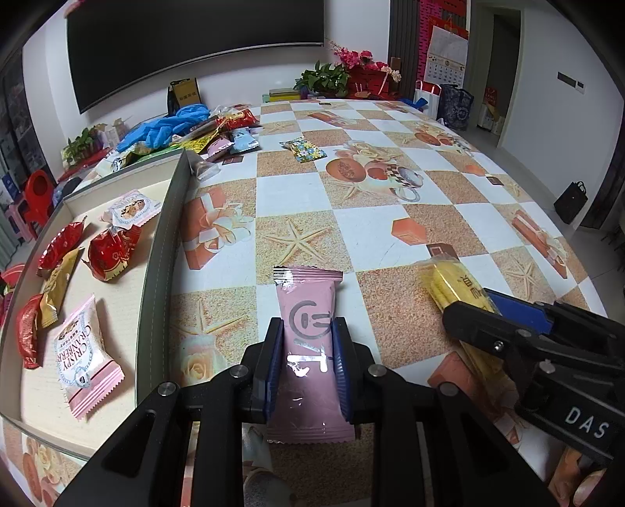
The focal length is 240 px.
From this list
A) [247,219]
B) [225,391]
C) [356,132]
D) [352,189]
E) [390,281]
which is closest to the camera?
[225,391]

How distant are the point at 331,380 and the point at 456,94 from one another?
6.084 feet

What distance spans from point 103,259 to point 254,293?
0.400 feet

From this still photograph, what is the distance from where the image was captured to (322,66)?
42.17 inches

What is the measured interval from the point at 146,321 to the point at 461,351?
0.17m

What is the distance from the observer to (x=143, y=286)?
104mm

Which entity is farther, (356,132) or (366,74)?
(366,74)

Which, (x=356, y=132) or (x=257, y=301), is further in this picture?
(x=356, y=132)

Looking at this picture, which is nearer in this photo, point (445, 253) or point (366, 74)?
point (445, 253)

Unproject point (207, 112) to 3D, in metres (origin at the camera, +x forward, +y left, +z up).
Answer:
(0.377, 0.197, 0.303)

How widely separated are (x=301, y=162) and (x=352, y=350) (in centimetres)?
21.6

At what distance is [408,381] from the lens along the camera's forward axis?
10.6 cm

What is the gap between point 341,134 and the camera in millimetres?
305

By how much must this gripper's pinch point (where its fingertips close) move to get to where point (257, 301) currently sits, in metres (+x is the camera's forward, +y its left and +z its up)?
(0.008, 0.029, 0.013)

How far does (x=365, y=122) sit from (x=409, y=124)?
0.09 m

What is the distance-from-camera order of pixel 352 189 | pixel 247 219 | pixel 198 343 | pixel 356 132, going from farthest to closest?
pixel 356 132, pixel 352 189, pixel 247 219, pixel 198 343

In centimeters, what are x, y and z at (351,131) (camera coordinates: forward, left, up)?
(31.5, -6.8, 20.0)

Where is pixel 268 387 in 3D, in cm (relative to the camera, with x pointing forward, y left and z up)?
(7.2, 1.3, -4.1)

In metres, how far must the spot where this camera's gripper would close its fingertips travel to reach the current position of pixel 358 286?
0.04

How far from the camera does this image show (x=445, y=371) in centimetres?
10.6

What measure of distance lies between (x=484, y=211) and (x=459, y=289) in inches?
5.62

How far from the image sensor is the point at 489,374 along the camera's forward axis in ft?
0.29

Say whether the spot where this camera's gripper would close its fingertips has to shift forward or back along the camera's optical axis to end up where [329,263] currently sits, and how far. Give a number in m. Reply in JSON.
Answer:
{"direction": "forward", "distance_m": 0.026}

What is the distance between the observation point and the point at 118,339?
0.12 m

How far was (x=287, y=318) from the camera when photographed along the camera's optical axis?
0.12 meters

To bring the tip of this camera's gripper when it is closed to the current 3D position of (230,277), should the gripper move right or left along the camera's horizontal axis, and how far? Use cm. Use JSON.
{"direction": "left", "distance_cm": 4.9}

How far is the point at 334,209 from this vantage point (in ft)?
0.63
